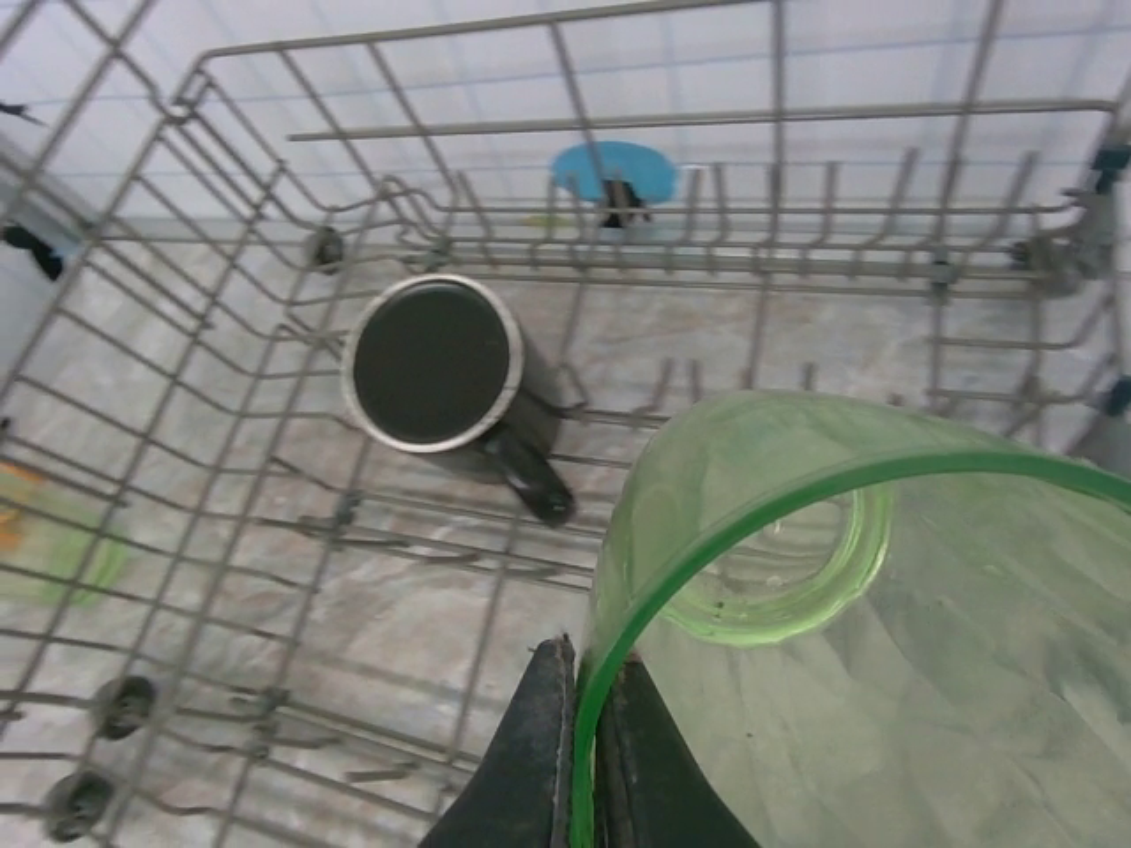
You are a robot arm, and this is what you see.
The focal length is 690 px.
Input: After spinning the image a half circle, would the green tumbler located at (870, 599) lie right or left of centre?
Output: left
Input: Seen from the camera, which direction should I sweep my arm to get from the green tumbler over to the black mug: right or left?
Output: left
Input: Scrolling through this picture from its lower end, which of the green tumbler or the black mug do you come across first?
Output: the green tumbler
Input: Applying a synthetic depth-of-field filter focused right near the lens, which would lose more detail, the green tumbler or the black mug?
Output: the black mug
